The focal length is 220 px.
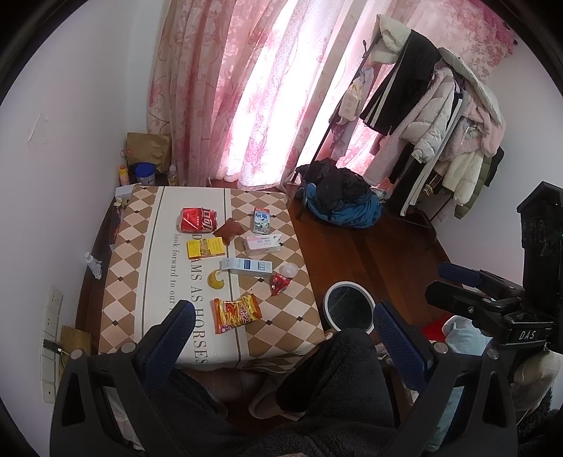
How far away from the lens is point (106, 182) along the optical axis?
82.8cm

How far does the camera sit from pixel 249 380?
72.3 cm

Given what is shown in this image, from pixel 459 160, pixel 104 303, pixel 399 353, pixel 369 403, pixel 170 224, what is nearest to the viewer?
pixel 399 353

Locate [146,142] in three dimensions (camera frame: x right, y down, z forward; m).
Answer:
(-0.818, -0.574, 1.006)

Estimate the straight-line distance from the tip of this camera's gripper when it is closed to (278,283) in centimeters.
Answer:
41.5

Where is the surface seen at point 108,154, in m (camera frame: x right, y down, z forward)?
(-0.915, -0.442, 0.787)

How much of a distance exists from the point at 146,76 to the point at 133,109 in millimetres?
218

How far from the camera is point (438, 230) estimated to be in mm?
1761

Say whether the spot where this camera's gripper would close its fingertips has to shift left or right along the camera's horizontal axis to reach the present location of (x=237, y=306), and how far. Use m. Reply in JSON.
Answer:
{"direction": "left", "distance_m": 0.106}

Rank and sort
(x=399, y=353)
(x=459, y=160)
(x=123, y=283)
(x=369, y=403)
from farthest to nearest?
1. (x=459, y=160)
2. (x=123, y=283)
3. (x=369, y=403)
4. (x=399, y=353)

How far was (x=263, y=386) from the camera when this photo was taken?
2.261ft

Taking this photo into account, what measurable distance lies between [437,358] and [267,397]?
2.543ft

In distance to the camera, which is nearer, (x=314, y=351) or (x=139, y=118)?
(x=314, y=351)

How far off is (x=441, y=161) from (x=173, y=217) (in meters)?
1.620

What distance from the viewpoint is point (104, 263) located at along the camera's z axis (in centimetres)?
77.2

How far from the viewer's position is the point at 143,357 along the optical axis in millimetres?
61

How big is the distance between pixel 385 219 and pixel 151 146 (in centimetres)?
188.7

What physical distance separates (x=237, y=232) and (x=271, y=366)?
0.405 meters

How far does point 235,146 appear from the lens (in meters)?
1.225

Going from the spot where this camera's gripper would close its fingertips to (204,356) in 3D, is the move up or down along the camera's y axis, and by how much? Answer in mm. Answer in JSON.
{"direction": "down", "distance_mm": 218}

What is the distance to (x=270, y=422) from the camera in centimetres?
62.2

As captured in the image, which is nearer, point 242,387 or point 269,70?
point 242,387

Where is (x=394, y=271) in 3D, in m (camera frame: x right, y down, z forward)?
(0.781, 0.234, 1.377)

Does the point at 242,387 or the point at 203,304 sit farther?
the point at 242,387

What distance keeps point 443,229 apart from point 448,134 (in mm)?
1155

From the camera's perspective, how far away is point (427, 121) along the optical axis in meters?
0.838

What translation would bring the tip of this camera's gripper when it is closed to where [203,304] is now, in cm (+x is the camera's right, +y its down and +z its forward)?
(-19.0, 12.0, 33.8)
